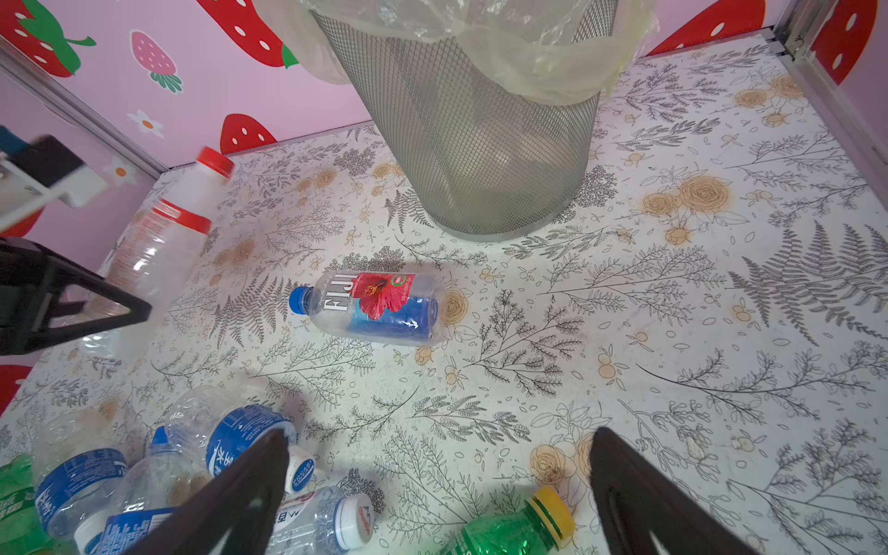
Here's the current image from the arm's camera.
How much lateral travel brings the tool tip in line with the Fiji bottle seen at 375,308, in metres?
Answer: 0.062 m to the left.
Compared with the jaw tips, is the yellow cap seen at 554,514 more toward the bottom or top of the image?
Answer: Bottom.
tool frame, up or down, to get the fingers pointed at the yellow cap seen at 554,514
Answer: Down.
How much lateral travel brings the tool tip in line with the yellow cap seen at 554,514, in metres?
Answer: 0.080 m to the right.
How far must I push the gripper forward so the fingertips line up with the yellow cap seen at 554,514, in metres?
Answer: 0.062 m.
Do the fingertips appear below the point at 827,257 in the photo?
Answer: Yes.
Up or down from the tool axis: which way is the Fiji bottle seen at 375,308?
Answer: Down.
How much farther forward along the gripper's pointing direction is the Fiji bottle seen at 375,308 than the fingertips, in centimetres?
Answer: 18.6 cm.
